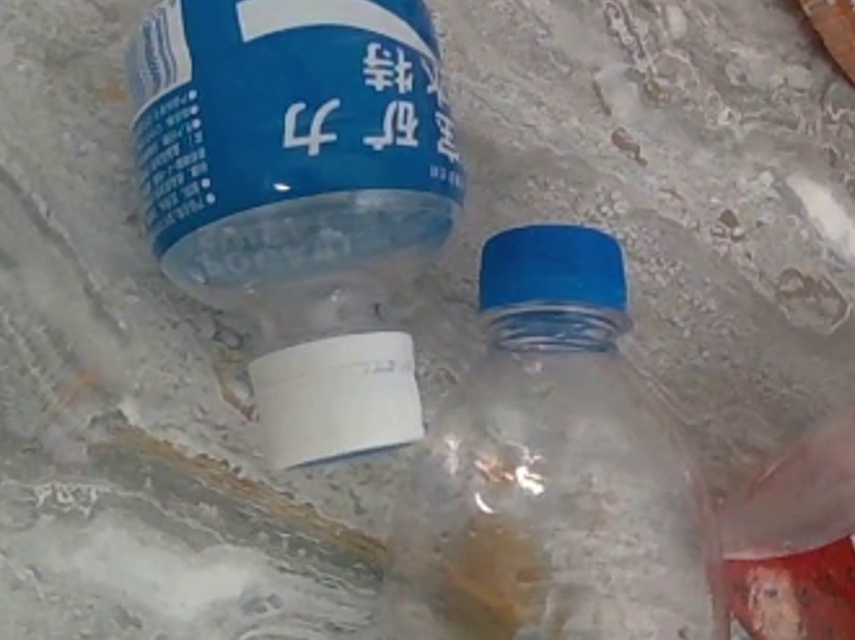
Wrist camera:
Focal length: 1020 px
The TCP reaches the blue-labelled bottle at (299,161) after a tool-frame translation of 22 mm to the left, 0 mm up and 91 mm forward.
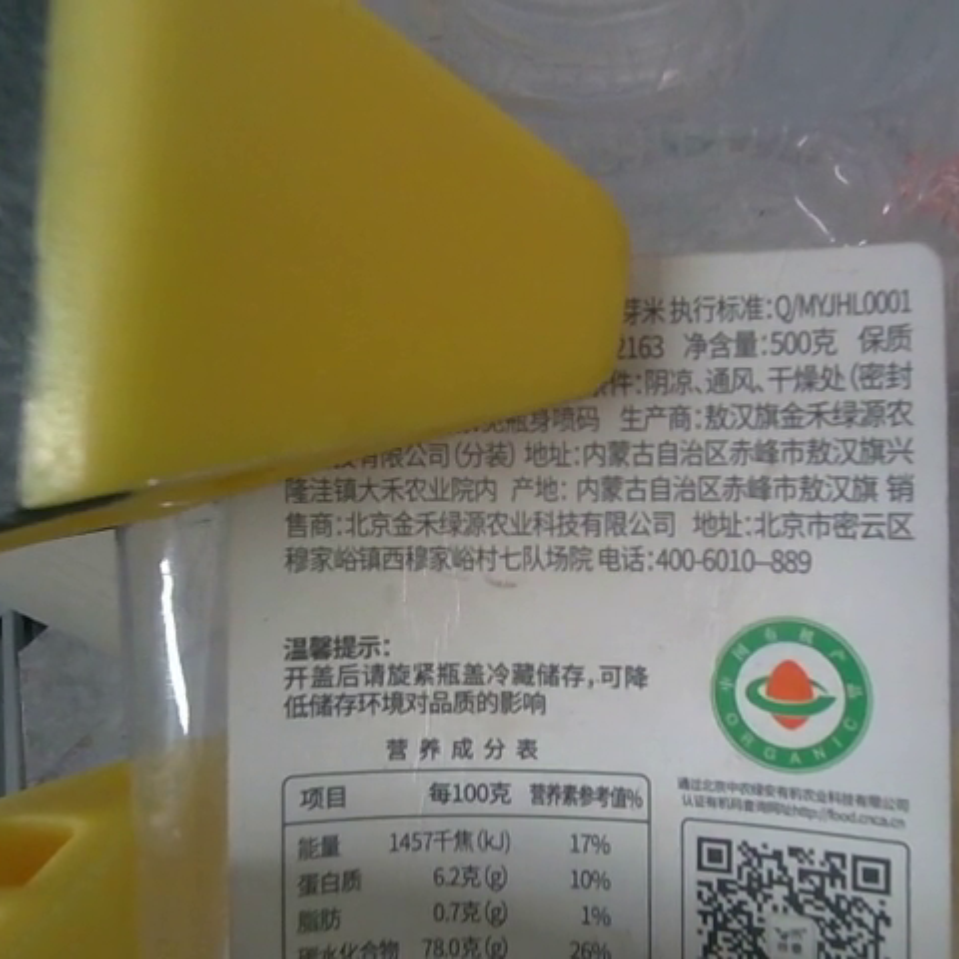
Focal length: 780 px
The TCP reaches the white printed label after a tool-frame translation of 1 mm to the right, 28 mm up and 15 mm back.
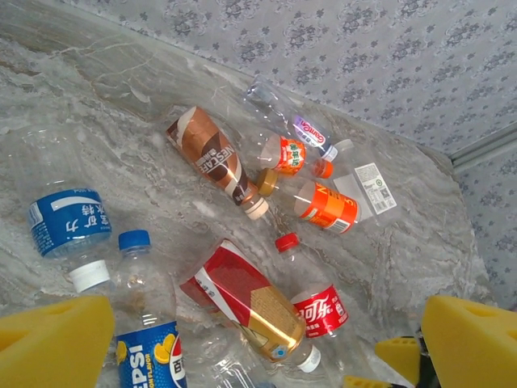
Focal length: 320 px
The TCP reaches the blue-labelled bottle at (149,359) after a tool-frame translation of 100 mm to the left, 173 mm down and 113 mm forward.
